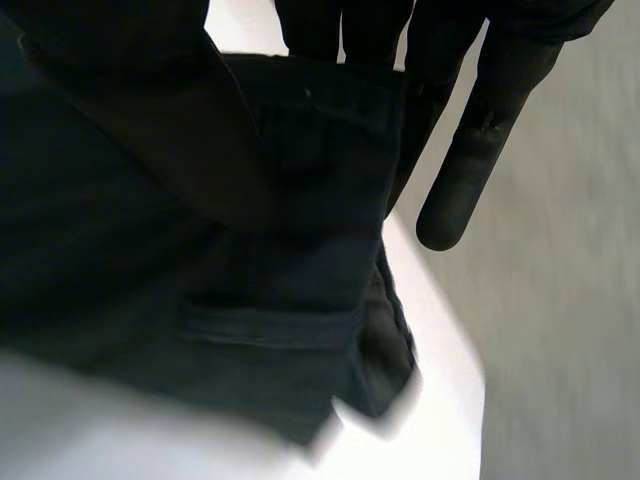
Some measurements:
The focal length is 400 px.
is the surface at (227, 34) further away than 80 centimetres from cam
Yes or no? No.
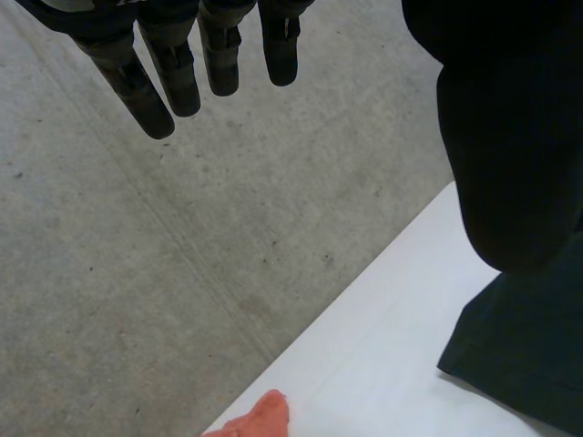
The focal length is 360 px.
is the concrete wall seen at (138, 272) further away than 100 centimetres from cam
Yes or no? No.
